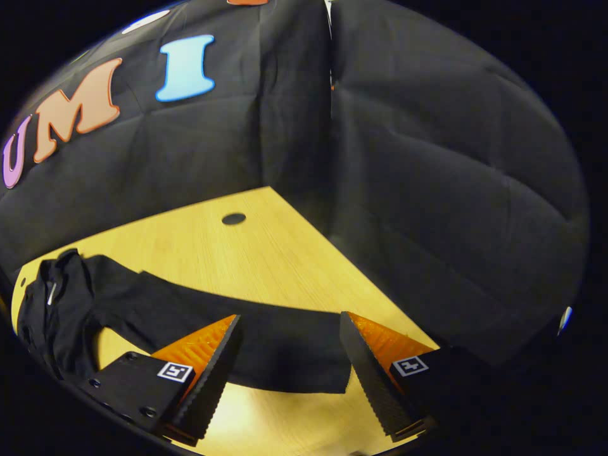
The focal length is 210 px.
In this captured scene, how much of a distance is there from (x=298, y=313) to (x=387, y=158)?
603 mm

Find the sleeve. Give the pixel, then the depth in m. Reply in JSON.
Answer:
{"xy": [275, 344], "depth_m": 0.196}

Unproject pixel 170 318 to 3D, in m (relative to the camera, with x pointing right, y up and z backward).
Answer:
(-0.171, -0.129, -0.203)

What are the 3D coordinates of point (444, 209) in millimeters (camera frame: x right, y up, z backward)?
(410, 73, -509)

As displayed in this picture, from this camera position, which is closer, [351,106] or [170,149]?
[170,149]

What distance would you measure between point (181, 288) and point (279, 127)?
57.7cm

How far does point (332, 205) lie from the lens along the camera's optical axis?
2.959 feet

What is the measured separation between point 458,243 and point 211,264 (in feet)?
2.081

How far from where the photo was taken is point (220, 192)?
0.589 m

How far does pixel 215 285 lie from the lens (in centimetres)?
27.2

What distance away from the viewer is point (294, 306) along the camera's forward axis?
0.818ft

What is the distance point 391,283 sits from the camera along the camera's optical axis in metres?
0.757

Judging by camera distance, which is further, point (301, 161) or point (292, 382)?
point (301, 161)

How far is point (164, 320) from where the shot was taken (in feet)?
0.649

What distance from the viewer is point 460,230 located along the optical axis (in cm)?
47.6

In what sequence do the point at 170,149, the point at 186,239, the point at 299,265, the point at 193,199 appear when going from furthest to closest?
1. the point at 193,199
2. the point at 170,149
3. the point at 186,239
4. the point at 299,265

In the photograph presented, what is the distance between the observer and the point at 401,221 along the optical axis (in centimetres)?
65.0

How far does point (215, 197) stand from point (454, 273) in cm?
78.6
